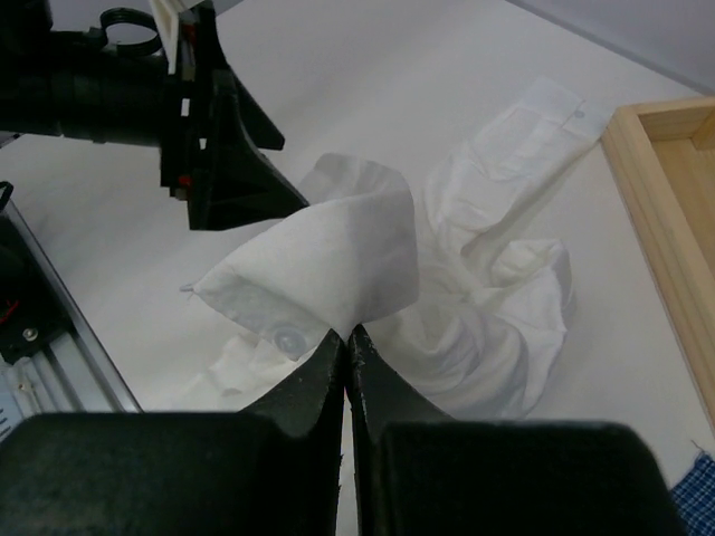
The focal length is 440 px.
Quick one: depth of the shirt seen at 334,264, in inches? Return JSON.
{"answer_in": 5.2}
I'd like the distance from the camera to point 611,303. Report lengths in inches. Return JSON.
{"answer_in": 16.4}
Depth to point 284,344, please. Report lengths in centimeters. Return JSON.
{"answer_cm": 16.4}
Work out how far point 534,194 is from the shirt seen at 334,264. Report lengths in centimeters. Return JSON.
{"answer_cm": 41.2}
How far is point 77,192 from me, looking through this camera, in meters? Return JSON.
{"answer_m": 0.550}
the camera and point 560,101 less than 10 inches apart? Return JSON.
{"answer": false}
